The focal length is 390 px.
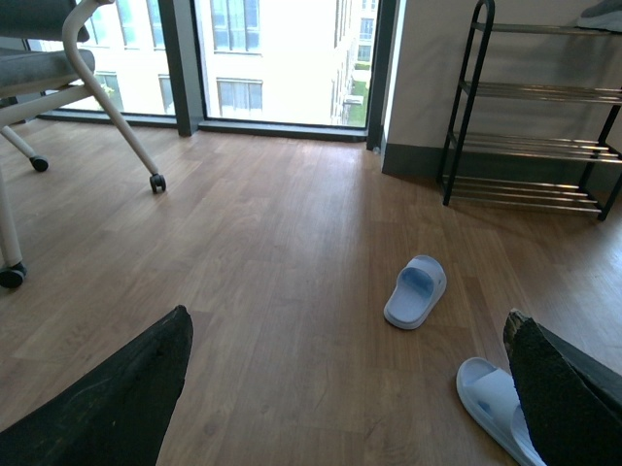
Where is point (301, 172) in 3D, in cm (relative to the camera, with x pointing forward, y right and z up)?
(148.7, -3.6, 25.2)

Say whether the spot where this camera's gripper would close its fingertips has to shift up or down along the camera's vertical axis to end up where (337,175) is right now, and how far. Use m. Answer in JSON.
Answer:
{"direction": "up", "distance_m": 0.260}

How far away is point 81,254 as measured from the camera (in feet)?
3.23

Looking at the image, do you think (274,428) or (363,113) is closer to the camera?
(274,428)

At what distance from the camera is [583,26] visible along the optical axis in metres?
1.10

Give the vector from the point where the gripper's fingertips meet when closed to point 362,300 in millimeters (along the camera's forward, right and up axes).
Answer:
(755, 103, -116)

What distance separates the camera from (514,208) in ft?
4.05

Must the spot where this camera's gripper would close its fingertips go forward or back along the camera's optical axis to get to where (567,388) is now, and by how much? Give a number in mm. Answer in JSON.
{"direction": "back", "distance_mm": 24}

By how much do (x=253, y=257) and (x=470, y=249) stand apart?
22.67 inches

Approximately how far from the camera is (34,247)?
1.01 metres

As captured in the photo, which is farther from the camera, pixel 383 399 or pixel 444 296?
pixel 444 296

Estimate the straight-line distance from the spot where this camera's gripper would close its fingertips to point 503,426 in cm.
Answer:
60.9

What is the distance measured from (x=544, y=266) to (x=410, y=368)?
0.51 m

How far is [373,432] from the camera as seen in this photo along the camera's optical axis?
60.0cm

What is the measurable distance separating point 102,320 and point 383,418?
0.58 meters

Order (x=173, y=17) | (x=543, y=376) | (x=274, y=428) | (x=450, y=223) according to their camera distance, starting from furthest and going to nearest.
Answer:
(x=173, y=17) > (x=450, y=223) > (x=274, y=428) > (x=543, y=376)

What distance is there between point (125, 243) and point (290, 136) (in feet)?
3.42

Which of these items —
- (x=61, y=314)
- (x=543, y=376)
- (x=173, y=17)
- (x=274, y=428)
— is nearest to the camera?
(x=543, y=376)

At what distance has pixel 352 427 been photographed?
1.990ft

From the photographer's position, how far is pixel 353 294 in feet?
2.86

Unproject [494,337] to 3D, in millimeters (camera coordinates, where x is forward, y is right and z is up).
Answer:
(767, 364, -197)

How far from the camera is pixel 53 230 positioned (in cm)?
107.8

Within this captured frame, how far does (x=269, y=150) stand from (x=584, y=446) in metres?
1.69

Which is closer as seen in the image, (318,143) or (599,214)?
(599,214)

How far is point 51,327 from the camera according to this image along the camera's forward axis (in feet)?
2.52

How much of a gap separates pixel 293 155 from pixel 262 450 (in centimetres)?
126.6

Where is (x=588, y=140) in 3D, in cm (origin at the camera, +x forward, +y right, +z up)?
(132.5, 95.6, 33.8)
